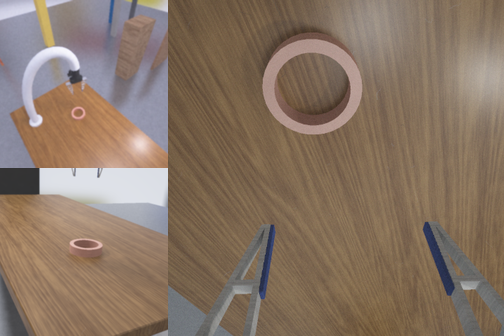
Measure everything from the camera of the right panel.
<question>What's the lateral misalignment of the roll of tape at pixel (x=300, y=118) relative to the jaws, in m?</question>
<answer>left 0.034 m</answer>
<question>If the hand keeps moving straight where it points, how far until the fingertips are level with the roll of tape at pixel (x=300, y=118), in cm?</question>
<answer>20.6 cm</answer>
